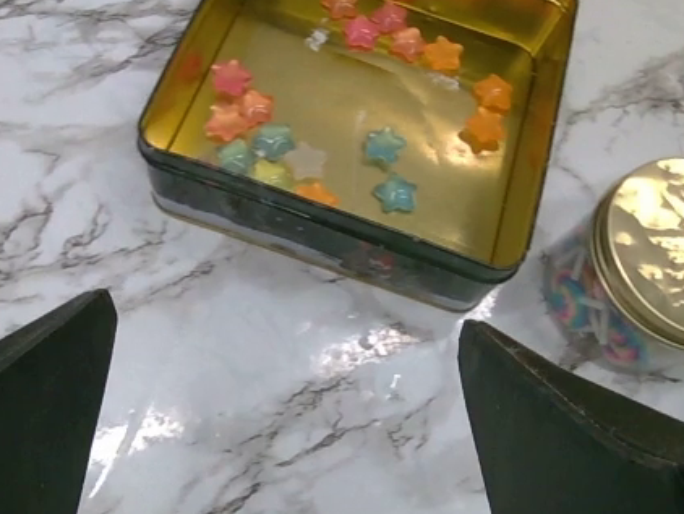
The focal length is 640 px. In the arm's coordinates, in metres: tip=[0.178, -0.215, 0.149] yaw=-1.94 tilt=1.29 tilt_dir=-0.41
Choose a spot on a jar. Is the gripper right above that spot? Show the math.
Jar: at (679, 271)
Where the gripper would land: (254, 430)
Gap right in the picture ≈ 0.165 m
Gap up in the picture ≈ 0.054 m
Picture right, in the arm's axes = (cos(yaw), sin(yaw)) = (cos(-1.94), sin(-1.94)) = (-0.361, -0.933)
Picture up, in the arm's axes = (-sin(yaw), cos(yaw)) = (0.933, -0.361)
Move = gap right × picture right + gap up × picture up = 0.165 × (-0.361, -0.933) + 0.054 × (0.933, -0.361) = (-0.009, -0.173) m
Goal = tip + move = (0.178, -0.215) + (-0.009, -0.173) = (0.169, -0.388) m
Distance to move = √((-0.009)² + (-0.173)²) = 0.173 m
Lined up (within 0.02 m)? 0.173 ≥ 0.02, so no
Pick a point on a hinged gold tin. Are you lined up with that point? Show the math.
Hinged gold tin: at (441, 252)
Where the gripper would land: (254, 430)
Gap right in the picture ≈ 0.072 m
Gap up in the picture ≈ 0.064 m
Picture right, in the arm's axes = (cos(yaw), sin(yaw)) = (cos(-1.94), sin(-1.94)) = (-0.361, -0.933)
Picture up, in the arm's axes = (-sin(yaw), cos(yaw)) = (0.933, -0.361)
Move = gap right × picture right + gap up × picture up = 0.072 × (-0.361, -0.933) + 0.064 × (0.933, -0.361) = (0.034, -0.090) m
Goal = tip + move = (0.178, -0.215) + (0.034, -0.090) = (0.212, -0.305) m
Distance to move = √(0.034² + (-0.090)²) = 0.096 m
Lined up (within 0.02 m)? 0.096 ≥ 0.02, so no
